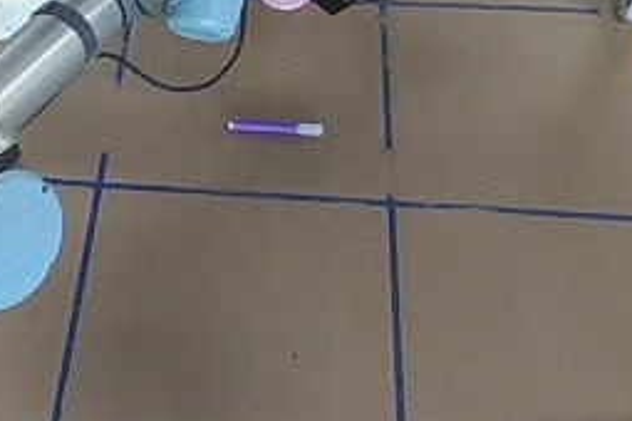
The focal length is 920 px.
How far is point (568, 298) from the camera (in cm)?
115.6
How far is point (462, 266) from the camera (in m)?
1.185
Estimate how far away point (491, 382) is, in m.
1.092
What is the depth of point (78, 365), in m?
1.104
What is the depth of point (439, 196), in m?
1.249
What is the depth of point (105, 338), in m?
1.125
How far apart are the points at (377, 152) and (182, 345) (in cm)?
40.8
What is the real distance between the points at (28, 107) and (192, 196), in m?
0.372
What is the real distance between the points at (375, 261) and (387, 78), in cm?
33.2
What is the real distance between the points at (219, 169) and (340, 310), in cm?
27.0
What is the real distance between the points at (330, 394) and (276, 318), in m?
0.119
